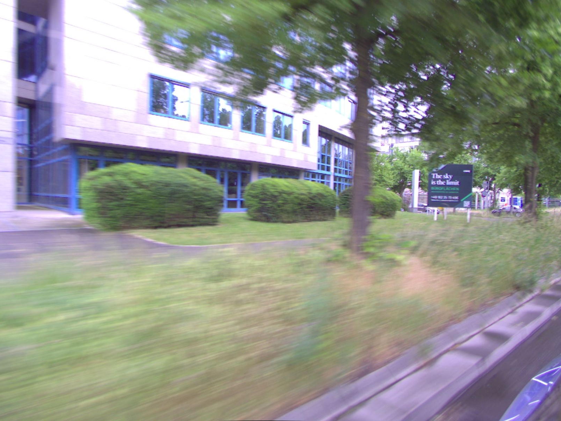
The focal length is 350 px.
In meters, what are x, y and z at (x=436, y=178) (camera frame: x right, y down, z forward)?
(10.99, -2.21, 25.15)

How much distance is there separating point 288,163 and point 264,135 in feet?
9.69

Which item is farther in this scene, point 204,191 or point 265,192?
point 265,192

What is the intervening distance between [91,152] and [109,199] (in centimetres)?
771

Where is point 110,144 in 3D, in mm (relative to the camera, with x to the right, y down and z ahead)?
(-8159, -3049, 16298)

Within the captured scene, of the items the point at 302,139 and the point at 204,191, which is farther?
the point at 302,139

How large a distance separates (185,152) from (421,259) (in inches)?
629

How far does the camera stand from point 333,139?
107ft

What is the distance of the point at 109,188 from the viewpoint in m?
10.3

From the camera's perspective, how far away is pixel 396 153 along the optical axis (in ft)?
207

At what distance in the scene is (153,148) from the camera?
58.3ft

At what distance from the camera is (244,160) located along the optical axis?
2267 centimetres

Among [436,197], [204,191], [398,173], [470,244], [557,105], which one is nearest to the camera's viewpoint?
[470,244]

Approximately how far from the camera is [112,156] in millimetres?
16552

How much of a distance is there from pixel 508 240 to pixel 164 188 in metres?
9.47

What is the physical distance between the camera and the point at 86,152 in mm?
16246

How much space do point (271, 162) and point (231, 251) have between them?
725 inches

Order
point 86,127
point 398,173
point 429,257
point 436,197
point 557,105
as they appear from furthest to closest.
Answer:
point 398,173
point 436,197
point 86,127
point 557,105
point 429,257

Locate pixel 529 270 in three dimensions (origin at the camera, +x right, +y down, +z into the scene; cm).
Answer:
(414, 96, 601)

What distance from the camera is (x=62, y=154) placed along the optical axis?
658 inches

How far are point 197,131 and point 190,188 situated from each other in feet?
24.4

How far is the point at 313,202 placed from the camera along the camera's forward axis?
17.2 metres

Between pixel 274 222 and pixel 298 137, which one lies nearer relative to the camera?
pixel 274 222
